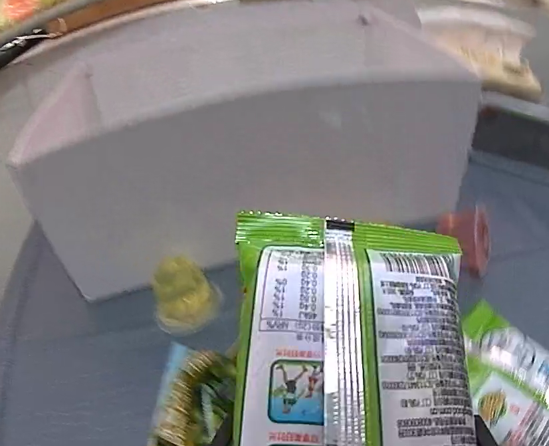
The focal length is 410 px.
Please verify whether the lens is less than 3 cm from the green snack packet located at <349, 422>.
No.
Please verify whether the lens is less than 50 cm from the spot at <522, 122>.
Yes.
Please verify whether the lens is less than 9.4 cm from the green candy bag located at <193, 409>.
No.
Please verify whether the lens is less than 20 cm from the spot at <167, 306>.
No.
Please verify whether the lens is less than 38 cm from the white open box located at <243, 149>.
Yes.
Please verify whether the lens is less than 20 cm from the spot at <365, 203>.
No.
